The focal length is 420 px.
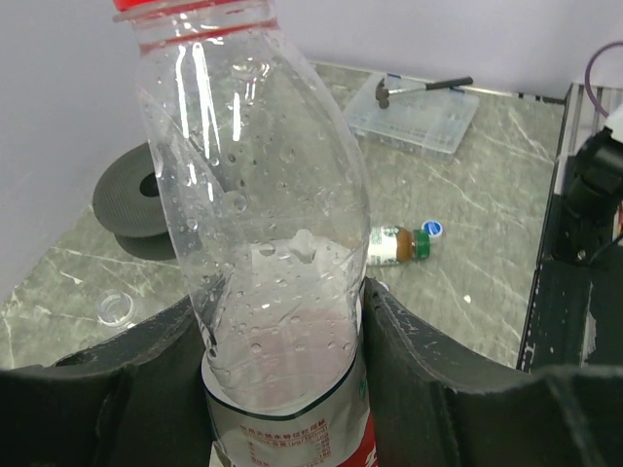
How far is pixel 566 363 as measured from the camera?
48.3cm

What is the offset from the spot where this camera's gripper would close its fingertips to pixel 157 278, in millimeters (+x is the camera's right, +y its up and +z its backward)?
(-224, -49, -474)

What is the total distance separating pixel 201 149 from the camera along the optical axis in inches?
3.20

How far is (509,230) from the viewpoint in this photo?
599 millimetres

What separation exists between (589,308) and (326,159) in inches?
21.81

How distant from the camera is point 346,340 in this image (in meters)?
0.098

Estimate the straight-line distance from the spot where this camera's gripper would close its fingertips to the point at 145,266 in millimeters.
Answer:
549

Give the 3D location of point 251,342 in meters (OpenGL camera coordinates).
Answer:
(-0.013, -0.024, -0.091)

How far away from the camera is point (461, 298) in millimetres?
548

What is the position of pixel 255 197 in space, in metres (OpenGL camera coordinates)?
(-0.012, 0.007, -0.088)

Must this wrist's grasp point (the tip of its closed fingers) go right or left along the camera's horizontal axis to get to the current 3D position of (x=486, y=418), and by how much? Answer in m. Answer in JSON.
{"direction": "right", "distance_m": 0.024}

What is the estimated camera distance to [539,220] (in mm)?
602

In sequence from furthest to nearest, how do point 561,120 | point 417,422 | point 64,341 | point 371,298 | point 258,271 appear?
point 561,120, point 64,341, point 371,298, point 258,271, point 417,422

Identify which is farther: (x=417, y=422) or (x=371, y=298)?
(x=371, y=298)

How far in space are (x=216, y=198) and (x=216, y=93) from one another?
20 mm

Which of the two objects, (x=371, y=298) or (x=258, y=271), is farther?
(x=371, y=298)

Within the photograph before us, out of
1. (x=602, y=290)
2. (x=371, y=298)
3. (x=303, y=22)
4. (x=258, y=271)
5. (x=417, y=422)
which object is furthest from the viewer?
(x=303, y=22)

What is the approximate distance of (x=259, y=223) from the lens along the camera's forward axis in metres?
0.089

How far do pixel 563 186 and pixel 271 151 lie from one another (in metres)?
0.664

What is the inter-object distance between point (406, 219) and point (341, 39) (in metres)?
0.465

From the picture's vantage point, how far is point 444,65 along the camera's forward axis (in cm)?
82.8

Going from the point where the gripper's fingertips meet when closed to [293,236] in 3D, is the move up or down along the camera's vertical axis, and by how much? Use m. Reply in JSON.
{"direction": "up", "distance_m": 0.018}

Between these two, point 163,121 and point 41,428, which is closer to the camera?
point 41,428

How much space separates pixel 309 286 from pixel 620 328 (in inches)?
21.97

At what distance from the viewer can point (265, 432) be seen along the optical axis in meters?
0.097

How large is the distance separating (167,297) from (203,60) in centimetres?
57.3

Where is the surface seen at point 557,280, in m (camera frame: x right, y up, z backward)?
(0.321, -0.062, -0.542)
